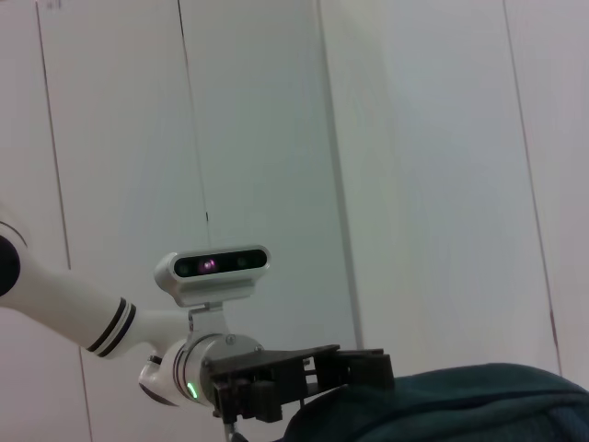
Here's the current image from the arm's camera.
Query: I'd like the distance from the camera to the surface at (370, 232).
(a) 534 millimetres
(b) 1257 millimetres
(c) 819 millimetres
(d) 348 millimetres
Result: (b) 1257 millimetres
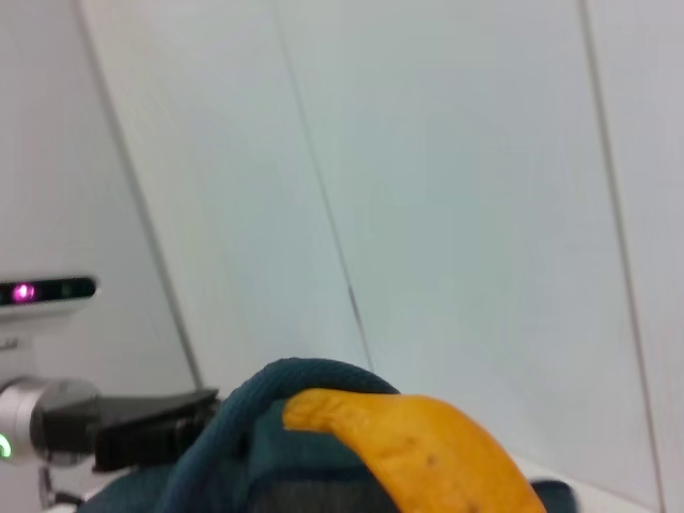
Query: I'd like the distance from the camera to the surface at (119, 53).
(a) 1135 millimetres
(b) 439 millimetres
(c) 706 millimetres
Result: (a) 1135 millimetres
